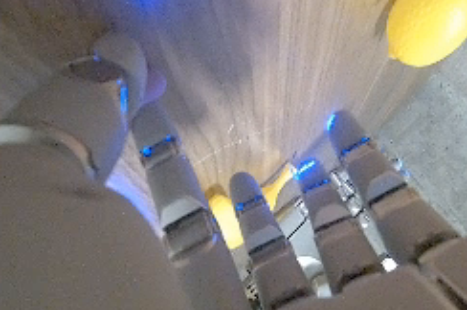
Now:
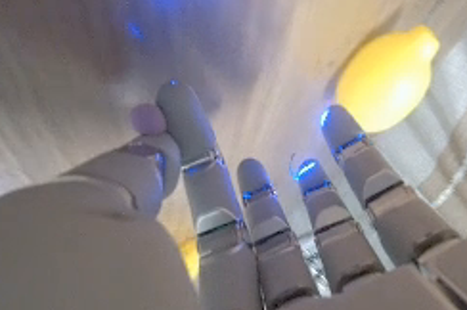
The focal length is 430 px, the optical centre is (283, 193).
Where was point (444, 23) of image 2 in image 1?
out of view
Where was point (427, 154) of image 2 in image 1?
out of view
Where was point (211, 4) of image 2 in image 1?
out of view
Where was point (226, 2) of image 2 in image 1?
out of view
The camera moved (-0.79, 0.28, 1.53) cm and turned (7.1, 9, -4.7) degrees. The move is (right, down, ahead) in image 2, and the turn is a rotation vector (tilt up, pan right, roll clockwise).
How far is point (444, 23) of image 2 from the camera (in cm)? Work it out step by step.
In image 1: out of view, so can't triangulate
Depth by eye ≈ 45.6 cm
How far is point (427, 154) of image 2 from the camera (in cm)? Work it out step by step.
In image 1: out of view, so can't triangulate
Depth by eye ≈ 84.9 cm
